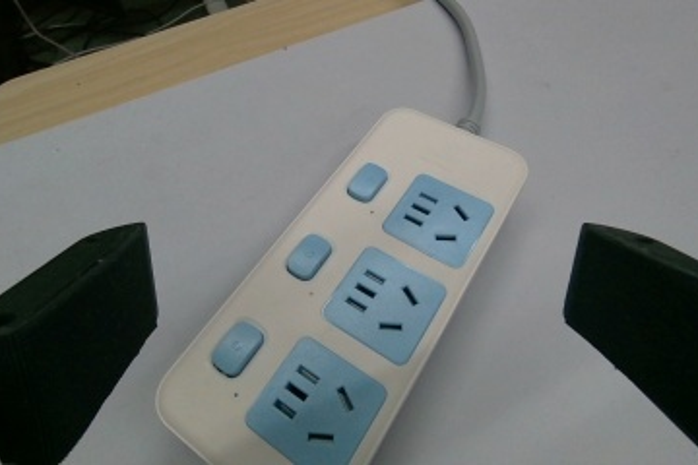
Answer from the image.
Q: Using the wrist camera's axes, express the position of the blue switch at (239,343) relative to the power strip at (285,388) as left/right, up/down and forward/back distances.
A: 16 millimetres to the left / 13 millimetres up / 6 millimetres forward.
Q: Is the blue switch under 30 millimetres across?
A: Yes.
